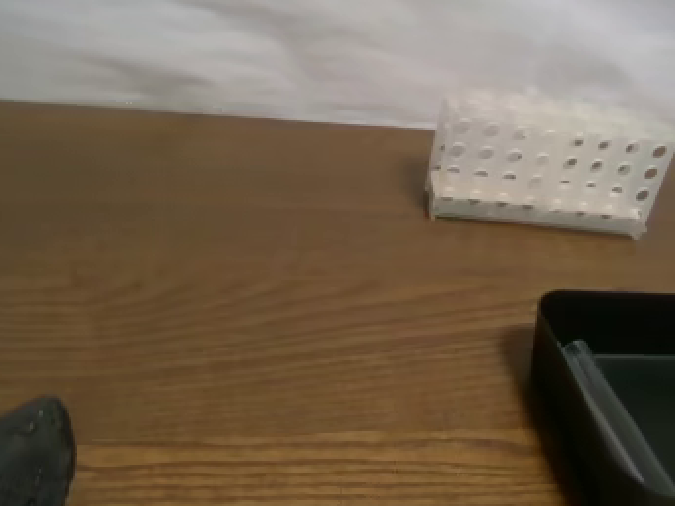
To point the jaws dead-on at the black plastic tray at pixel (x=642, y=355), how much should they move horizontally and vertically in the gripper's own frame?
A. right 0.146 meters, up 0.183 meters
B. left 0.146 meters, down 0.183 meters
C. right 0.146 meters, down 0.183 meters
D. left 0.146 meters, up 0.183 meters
C

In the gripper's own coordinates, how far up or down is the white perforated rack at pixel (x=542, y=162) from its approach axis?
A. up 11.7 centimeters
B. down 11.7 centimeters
B

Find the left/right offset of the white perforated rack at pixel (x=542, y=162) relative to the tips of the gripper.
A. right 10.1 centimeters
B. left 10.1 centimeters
A

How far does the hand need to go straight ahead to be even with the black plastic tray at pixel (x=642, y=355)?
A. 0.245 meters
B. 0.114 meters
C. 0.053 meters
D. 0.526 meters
A

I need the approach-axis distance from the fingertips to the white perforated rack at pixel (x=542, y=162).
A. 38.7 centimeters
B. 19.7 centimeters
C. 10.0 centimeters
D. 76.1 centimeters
A

